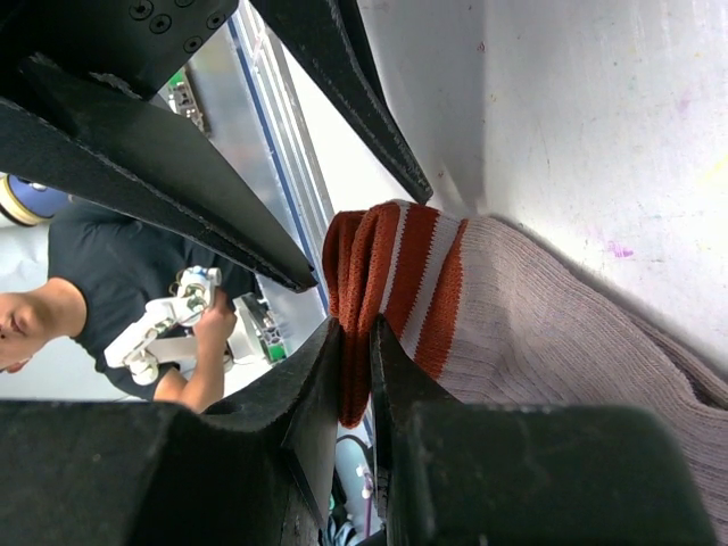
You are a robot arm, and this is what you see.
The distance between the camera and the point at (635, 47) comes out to 0.075 m.
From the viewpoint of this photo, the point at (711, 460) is 0.087 m away.
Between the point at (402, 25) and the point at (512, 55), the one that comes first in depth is the point at (512, 55).
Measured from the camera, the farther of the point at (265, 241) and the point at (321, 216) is the point at (321, 216).
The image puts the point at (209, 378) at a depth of 0.991 m.
